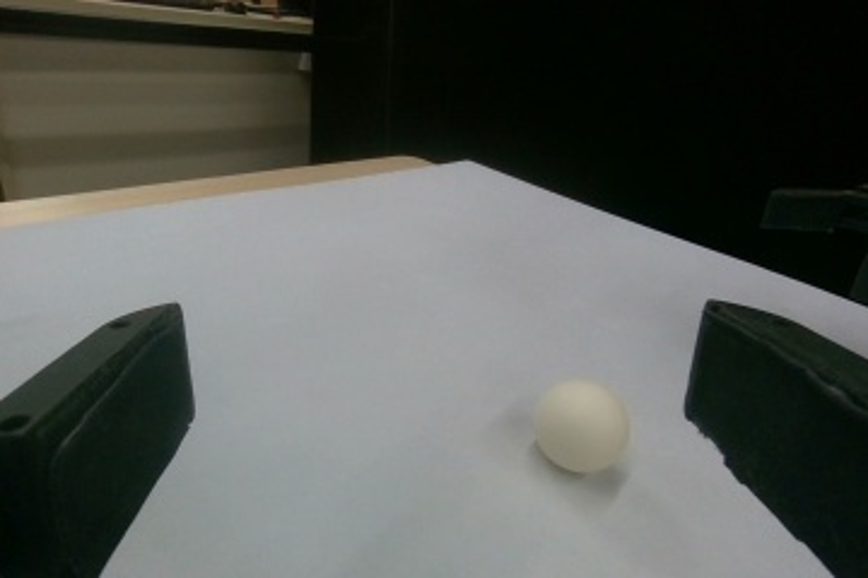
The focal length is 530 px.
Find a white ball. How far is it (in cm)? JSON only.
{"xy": [582, 425], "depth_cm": 21.7}
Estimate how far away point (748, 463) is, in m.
0.071
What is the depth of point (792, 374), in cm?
6.3
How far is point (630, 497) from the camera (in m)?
0.226
